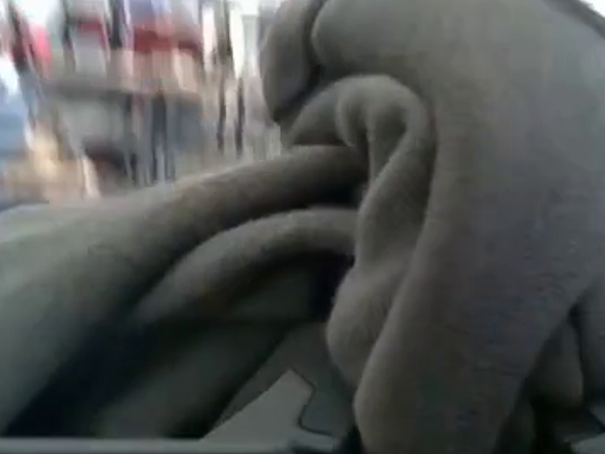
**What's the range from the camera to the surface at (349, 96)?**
Approximately 8.3 cm

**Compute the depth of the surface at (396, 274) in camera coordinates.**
Approximately 7.0 cm

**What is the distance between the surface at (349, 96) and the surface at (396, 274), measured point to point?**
Approximately 2.9 cm

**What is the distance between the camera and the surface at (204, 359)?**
Approximately 9.0 cm

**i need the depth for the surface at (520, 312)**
Approximately 6.4 cm

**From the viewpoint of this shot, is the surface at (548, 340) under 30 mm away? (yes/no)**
No

